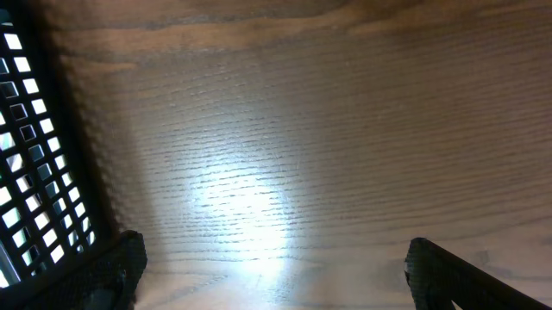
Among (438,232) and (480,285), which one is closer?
(480,285)

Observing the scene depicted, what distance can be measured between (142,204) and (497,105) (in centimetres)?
26.7

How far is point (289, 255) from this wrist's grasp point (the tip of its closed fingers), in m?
0.150

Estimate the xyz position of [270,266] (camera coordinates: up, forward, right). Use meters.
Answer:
(-0.097, 0.240, -0.003)

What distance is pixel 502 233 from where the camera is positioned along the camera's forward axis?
222mm

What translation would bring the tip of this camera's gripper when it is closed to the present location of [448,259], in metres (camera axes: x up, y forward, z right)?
(0.006, -0.020, 0.047)

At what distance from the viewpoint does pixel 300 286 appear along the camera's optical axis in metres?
0.247

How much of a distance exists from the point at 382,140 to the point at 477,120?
2.54 inches

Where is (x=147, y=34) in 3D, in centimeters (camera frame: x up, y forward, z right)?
(7.6, 17.7, -8.0)

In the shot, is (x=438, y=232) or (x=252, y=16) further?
(x=438, y=232)

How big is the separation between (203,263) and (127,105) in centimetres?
14.4

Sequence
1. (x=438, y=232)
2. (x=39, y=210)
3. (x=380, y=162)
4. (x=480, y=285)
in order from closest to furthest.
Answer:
(x=480, y=285)
(x=39, y=210)
(x=380, y=162)
(x=438, y=232)

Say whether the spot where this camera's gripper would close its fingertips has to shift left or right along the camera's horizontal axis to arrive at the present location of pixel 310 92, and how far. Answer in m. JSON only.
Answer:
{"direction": "right", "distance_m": 0.025}

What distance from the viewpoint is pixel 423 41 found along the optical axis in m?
0.173

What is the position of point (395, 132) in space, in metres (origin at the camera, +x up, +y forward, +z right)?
(0.015, 0.195, 0.085)

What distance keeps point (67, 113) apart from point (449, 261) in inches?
9.23

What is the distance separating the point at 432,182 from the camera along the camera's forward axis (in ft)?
0.682

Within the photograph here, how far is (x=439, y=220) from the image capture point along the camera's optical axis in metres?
0.219

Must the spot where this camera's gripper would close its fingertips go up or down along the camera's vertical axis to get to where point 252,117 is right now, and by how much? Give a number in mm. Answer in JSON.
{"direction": "up", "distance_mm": 60}

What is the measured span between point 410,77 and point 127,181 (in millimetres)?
217

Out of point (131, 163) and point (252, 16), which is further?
point (131, 163)

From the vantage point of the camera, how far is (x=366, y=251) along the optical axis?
0.232 metres

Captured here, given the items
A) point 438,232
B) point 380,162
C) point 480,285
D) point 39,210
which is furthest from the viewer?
point 438,232

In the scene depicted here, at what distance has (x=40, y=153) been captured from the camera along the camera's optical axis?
0.170 meters

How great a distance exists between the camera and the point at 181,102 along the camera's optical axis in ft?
0.629

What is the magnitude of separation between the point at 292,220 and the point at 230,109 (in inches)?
3.92

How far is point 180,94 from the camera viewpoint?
19.0cm
